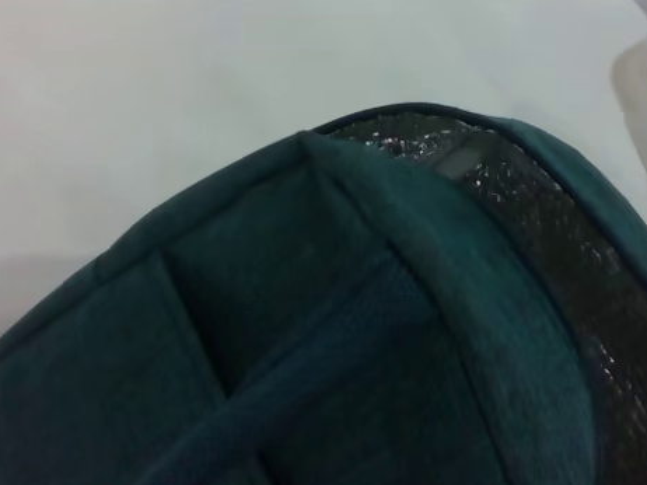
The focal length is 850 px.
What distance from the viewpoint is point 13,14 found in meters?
0.42

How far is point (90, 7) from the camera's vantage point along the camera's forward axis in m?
0.45

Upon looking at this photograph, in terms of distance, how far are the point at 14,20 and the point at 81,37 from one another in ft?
0.11

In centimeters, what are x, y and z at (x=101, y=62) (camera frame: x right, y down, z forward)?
(-11.2, -9.1, 43.2)

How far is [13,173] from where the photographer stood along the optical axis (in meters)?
0.37

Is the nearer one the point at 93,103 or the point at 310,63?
the point at 93,103

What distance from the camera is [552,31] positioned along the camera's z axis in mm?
747

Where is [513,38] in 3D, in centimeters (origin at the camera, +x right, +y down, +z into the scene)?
(15.5, -16.7, 70.0)

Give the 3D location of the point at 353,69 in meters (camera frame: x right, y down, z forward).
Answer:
(0.020, -0.112, 0.551)

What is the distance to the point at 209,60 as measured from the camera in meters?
0.48

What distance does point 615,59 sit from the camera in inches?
31.04

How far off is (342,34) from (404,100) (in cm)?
6.0

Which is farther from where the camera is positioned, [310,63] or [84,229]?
[310,63]

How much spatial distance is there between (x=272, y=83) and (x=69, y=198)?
165mm

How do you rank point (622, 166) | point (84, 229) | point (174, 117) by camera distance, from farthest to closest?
point (622, 166)
point (174, 117)
point (84, 229)

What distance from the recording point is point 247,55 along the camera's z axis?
50.0 cm

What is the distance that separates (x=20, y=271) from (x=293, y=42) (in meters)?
0.25

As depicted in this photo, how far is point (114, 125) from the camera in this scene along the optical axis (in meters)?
0.41

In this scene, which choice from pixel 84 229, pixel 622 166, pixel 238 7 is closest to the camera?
pixel 84 229

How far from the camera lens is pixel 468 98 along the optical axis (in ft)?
2.00

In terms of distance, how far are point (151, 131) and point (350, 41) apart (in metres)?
0.19

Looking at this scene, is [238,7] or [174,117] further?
[238,7]
